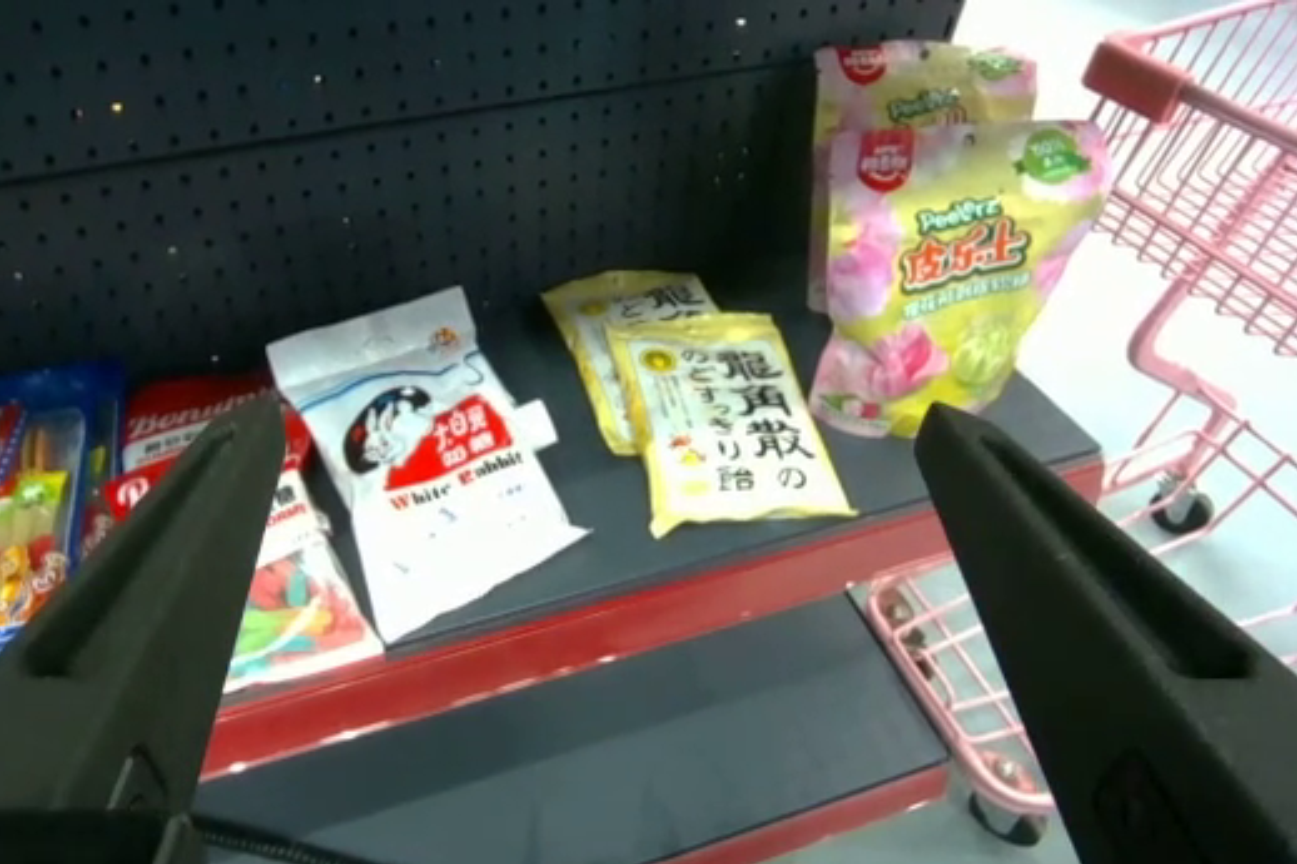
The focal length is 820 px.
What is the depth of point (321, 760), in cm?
81.7
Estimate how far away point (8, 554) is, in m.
0.469
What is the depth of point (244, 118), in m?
0.516
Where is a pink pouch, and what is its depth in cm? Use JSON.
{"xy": [947, 254], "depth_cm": 50.3}
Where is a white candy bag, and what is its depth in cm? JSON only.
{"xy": [426, 452], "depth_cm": 51.4}
